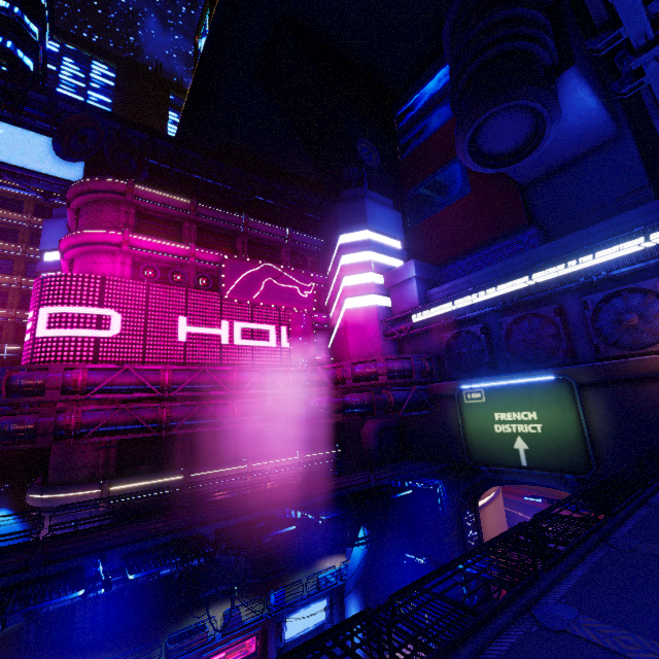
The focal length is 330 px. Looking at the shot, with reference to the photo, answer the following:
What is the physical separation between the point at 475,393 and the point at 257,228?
25645 mm

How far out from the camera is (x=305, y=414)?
951 inches

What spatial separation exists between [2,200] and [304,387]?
5140 centimetres

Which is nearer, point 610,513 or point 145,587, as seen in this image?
point 610,513

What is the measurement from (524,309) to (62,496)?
3416cm

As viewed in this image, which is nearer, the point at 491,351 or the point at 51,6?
the point at 491,351

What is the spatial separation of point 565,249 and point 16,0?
99.9m

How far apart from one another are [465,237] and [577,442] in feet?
78.4

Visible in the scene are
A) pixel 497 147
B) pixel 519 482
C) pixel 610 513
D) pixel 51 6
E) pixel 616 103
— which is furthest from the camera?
pixel 51 6

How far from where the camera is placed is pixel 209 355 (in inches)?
1070

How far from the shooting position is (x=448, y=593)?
2381 cm

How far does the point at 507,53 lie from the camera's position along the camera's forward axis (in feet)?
66.3

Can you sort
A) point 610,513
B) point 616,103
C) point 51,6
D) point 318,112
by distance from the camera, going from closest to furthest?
point 610,513 < point 616,103 < point 318,112 < point 51,6

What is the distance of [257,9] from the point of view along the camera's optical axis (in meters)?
42.9

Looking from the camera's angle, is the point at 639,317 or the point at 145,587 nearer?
the point at 639,317

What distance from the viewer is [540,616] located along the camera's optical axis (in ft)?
22.1

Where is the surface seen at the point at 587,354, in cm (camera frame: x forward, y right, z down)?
(2141, 1676, 164)

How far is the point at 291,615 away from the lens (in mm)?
21609

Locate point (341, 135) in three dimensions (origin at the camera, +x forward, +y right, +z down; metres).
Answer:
(46.84, 1.68, -27.59)

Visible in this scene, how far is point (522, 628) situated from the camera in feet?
21.2

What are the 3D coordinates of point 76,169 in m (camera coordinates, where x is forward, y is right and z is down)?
(31.30, -24.01, -15.21)

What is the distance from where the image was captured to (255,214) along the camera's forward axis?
43156 mm

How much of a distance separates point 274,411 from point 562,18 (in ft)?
113
